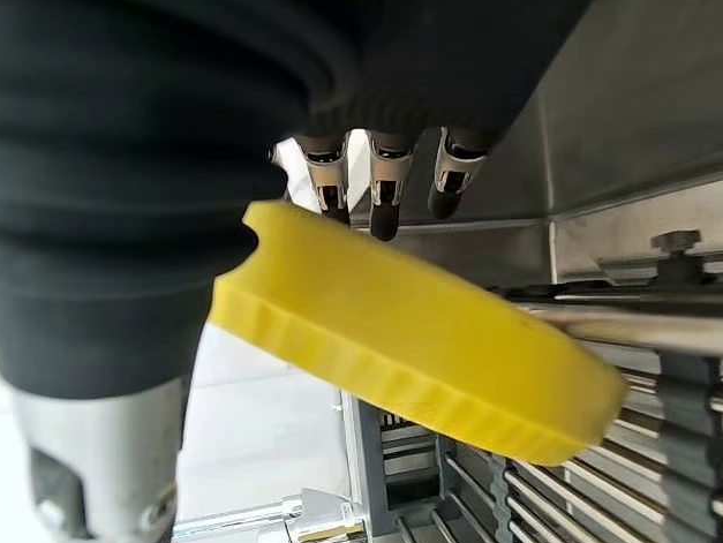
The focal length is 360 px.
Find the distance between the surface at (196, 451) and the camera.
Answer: ~46 centimeters.
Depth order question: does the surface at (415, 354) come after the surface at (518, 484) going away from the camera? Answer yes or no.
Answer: No.
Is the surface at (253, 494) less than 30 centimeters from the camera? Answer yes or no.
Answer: No.
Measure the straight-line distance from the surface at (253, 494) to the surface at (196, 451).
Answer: ~10 centimeters.
